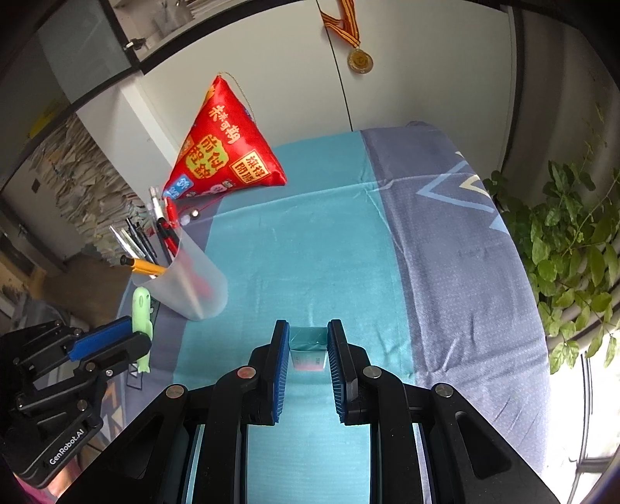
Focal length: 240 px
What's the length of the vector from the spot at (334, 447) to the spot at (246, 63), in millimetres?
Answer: ~722 mm
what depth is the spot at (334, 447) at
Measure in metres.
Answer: ~0.155 m
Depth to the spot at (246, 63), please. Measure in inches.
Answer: ~16.5 in
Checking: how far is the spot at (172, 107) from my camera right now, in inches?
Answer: ~19.7 in
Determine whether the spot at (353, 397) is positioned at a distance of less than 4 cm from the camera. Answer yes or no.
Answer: no
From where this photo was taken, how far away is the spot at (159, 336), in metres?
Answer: ~0.263 m
